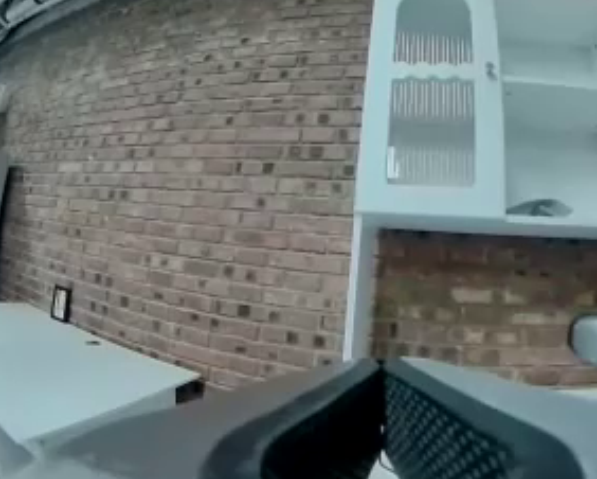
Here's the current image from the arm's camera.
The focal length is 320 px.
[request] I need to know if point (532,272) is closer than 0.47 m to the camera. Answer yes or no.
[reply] No
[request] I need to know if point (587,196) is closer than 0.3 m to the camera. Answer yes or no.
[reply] No
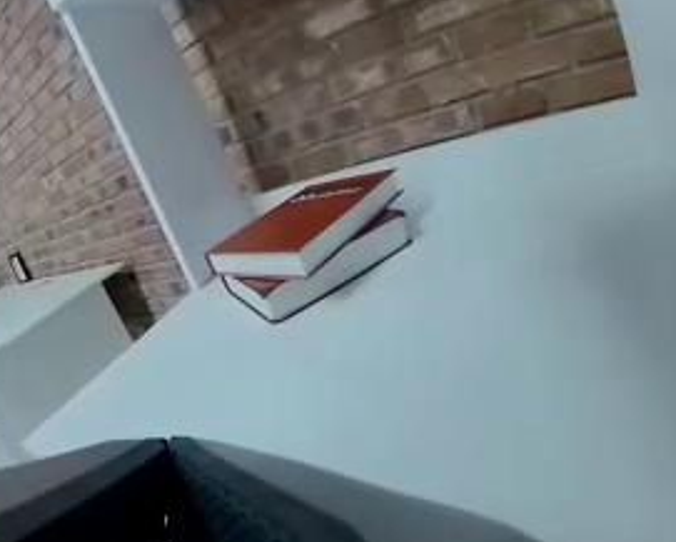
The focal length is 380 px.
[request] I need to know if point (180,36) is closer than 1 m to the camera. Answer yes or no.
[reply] Yes
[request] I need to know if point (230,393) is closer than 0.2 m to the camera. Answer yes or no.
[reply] No
